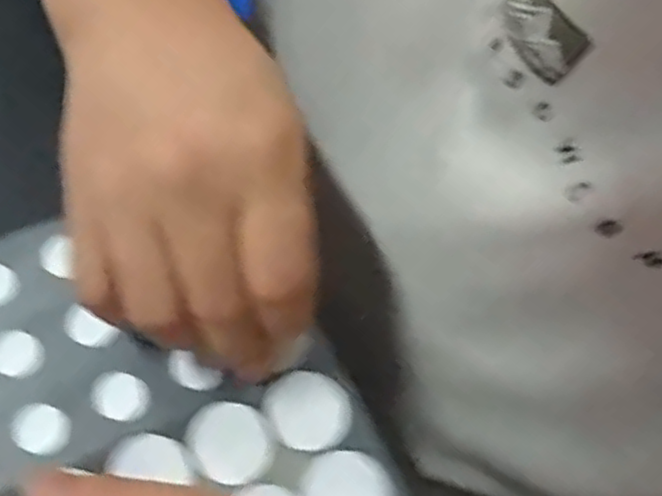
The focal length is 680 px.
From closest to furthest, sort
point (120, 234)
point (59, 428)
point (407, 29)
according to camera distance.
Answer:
point (120, 234), point (59, 428), point (407, 29)

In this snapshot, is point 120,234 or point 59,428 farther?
point 59,428

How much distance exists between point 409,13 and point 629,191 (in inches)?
4.28

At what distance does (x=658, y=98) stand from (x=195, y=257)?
0.430ft

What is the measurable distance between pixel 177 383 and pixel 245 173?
0.304ft

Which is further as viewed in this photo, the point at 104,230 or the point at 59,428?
the point at 59,428

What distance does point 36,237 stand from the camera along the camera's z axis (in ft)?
0.84

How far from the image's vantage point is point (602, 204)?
0.745 feet

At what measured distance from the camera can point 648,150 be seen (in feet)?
0.70

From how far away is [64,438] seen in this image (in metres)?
0.23

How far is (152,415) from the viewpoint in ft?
0.80

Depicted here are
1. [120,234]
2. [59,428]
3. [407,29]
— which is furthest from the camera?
[407,29]

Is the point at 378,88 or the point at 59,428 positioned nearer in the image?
the point at 59,428

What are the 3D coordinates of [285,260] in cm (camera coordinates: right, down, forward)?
(-1.6, 0.4, 21.1)

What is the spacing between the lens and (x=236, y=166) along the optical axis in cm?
20.4

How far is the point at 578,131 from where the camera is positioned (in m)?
0.23

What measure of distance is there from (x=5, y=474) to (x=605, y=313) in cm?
20.5

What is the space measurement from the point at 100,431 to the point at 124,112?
11.4cm

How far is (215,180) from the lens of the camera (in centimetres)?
20.3

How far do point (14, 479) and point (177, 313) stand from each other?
0.09 meters

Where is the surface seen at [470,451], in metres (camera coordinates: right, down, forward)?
(0.056, 0.090, 0.329)

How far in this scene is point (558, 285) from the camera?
0.25 metres

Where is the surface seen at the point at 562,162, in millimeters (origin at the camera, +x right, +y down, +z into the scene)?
(68, -27, 240)
